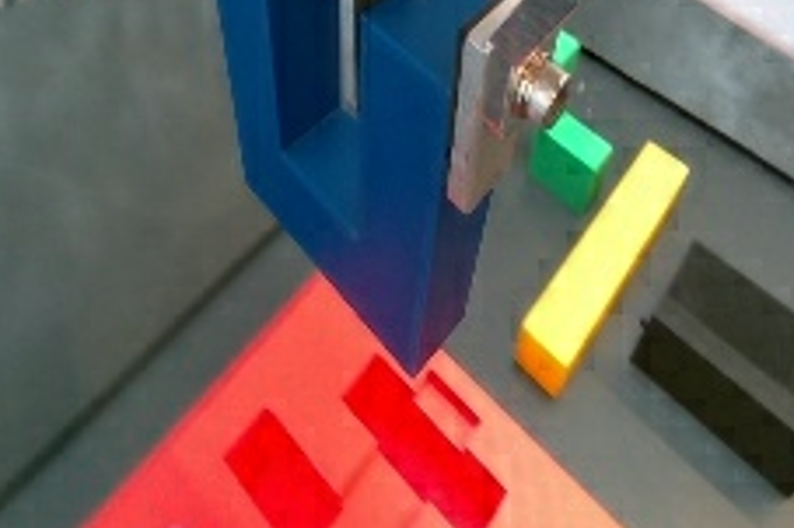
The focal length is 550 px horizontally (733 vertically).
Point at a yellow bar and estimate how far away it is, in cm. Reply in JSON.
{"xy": [554, 333], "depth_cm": 38.8}
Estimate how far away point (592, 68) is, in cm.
59.9
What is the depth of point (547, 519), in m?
0.309
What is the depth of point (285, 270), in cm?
46.2
